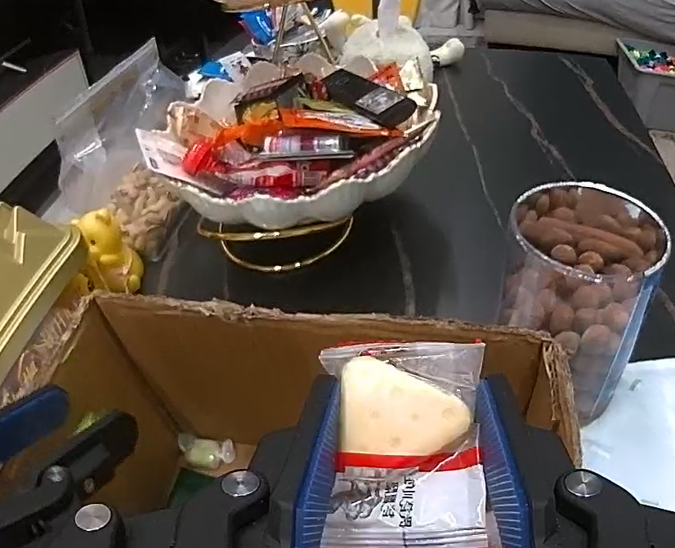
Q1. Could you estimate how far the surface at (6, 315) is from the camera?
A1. roughly 12.3 inches

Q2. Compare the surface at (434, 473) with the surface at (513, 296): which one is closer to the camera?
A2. the surface at (434, 473)

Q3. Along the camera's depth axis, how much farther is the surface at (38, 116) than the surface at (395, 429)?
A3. roughly 46.0 inches

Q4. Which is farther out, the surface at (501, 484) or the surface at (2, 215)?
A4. the surface at (2, 215)

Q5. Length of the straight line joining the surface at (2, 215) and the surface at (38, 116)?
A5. roughly 48.1 inches

